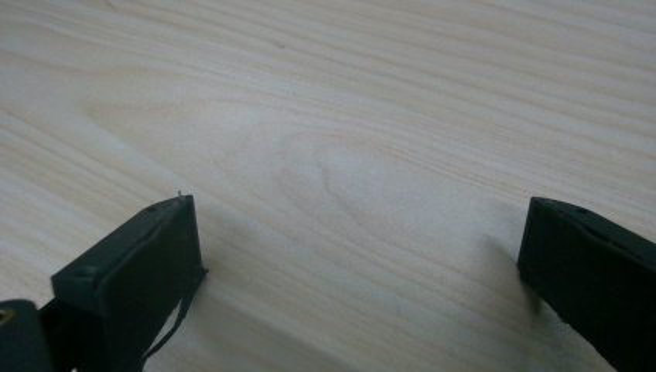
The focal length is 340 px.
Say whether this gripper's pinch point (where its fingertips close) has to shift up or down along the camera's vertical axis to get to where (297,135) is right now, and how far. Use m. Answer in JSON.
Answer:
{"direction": "up", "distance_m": 0.024}

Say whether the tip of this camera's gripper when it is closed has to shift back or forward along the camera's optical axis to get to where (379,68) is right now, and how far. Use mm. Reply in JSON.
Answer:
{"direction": "forward", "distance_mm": 20}

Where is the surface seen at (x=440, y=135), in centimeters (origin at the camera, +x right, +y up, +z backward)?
(4.0, 1.8, -11.8)

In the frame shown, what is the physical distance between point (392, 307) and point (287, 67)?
0.317 ft

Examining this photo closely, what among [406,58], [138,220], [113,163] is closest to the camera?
[138,220]

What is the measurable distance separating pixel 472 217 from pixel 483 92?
2.07 inches

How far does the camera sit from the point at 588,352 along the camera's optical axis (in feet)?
0.283

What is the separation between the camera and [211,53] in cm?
13.8

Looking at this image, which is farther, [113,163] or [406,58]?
[406,58]

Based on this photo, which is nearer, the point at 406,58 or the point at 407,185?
the point at 407,185

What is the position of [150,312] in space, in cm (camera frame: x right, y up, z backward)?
(-3.4, -2.4, -6.5)

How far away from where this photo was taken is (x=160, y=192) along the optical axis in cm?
10.9

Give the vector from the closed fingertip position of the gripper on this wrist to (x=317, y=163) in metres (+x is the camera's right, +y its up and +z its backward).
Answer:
(-0.012, 0.014, -0.001)

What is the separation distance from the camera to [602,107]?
123mm

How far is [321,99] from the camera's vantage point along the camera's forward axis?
0.412 feet

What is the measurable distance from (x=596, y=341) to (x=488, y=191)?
0.051 m

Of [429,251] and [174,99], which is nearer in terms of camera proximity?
[429,251]

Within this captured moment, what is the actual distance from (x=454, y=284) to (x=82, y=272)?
0.087 meters

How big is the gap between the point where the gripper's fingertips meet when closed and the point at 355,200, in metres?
0.006

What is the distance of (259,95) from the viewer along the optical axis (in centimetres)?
12.7

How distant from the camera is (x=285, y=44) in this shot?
0.140 m

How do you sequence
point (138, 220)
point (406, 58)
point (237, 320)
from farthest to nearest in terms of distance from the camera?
point (406, 58), point (237, 320), point (138, 220)

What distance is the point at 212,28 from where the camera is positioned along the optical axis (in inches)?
5.69

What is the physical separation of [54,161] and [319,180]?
9.1 centimetres

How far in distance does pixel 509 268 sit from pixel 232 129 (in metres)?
0.100

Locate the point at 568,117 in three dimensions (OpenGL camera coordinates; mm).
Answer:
(87, 25, -121)

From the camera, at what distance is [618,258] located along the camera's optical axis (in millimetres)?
61
